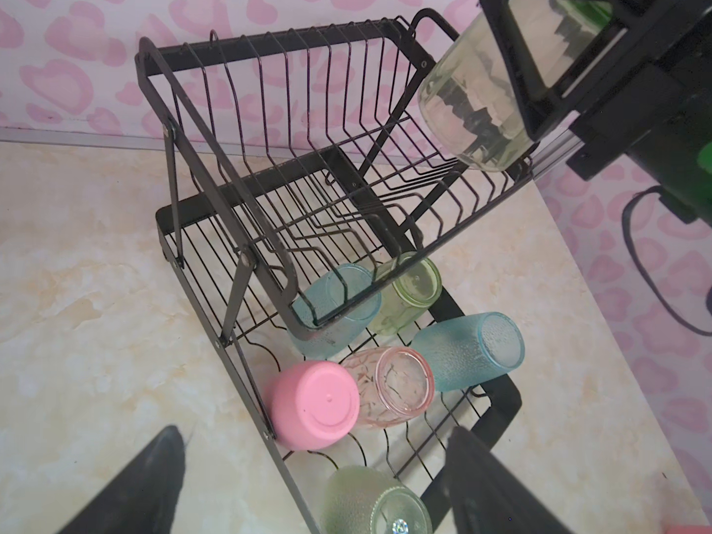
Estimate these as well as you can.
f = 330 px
Input: Find the depth of point 194,54. (Unit: centimeters)
Output: Approximately 21.9 centimetres.
Input: Point 339,500 — depth? (Unit: centimeters)
Output: Approximately 30.5 centimetres.
Input: Depth to point 558,336, please. (Unit: centimeters)
Output: Approximately 62.0 centimetres.
Input: camera to point 138,482 distance pls
(Unit: centimeters)
Output: Approximately 6.8 centimetres.
Input: Please estimate how far point 520,1 lies from point 558,336. (Unit: centimeters)
Output: Approximately 56.2 centimetres.
Input: Out of point 520,1 and point 601,489, which is closer in?
Output: Point 520,1.
